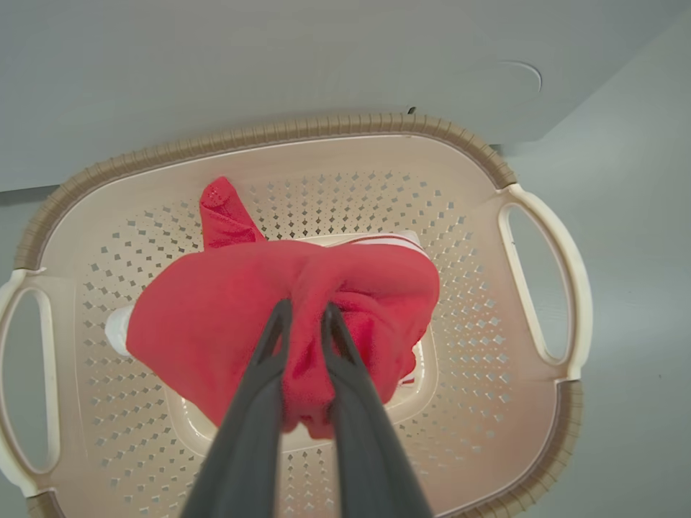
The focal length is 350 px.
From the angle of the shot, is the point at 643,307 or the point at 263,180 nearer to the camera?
the point at 263,180

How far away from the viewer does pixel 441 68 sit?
23.0 centimetres

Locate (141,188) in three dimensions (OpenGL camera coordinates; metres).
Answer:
(-0.119, 0.041, -0.196)

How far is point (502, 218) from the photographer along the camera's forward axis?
0.656 feet

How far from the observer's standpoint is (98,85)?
0.610 ft

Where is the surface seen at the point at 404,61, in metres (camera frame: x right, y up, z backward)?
(0.036, 0.121, -0.217)

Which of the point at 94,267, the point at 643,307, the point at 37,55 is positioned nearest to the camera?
the point at 37,55

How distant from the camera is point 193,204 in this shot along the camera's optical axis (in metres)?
0.230

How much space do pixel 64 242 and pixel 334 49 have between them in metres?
0.189

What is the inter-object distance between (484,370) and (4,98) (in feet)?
1.072

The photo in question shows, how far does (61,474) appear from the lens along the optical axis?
170 millimetres

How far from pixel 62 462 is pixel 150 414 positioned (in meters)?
0.069

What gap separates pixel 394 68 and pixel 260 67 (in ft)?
0.274

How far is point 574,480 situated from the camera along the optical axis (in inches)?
12.07

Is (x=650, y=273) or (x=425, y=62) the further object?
(x=650, y=273)

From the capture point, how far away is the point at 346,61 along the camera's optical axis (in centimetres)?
20.7

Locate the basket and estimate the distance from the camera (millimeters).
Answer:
[284, 133], 194 millimeters

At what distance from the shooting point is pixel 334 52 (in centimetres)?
19.8
